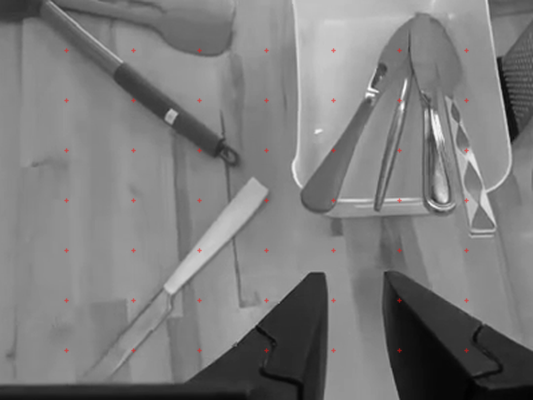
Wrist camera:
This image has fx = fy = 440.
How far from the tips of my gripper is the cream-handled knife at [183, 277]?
roughly 25.3 centimeters
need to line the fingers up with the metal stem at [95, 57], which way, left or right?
left
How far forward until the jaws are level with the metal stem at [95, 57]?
roughly 30.9 centimeters
